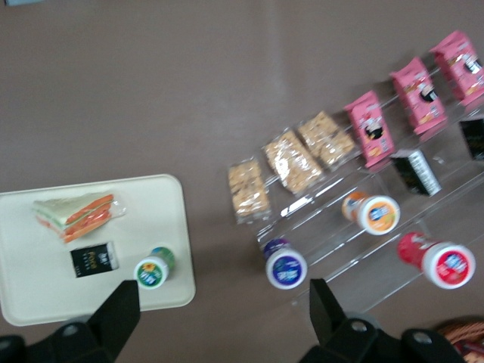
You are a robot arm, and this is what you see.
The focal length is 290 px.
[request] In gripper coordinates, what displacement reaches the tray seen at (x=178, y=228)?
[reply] It's 12.4 cm to the left, 9.1 cm down and 41.1 cm forward in the gripper's frame.
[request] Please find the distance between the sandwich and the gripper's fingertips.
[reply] Distance is 43.3 cm.
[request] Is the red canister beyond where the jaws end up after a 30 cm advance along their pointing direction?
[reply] no
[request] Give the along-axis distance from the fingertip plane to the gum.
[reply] 31.6 cm from the fingertips.
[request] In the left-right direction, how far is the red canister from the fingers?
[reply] It's 24.9 cm to the right.
